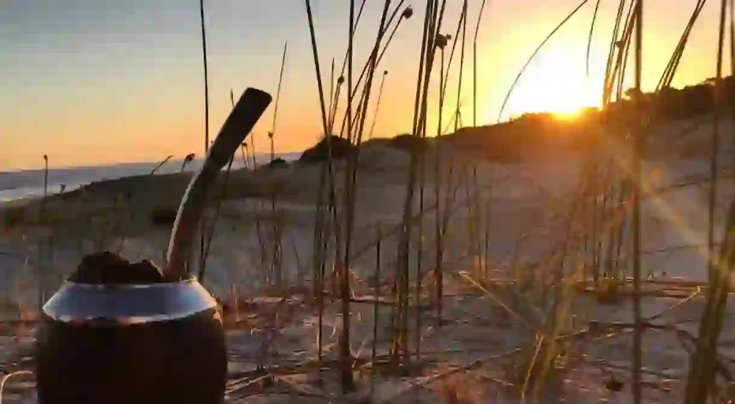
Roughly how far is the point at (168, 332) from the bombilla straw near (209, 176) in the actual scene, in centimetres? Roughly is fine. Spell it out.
Eight centimetres

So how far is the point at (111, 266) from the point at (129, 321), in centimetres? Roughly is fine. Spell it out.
Three centimetres

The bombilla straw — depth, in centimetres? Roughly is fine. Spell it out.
Fifty-six centimetres

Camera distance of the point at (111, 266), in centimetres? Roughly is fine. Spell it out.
Fifty-two centimetres

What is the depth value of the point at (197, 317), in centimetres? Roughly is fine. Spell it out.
Fifty-two centimetres

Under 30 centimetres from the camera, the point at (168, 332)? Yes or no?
No

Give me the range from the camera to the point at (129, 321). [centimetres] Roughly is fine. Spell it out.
Fifty centimetres

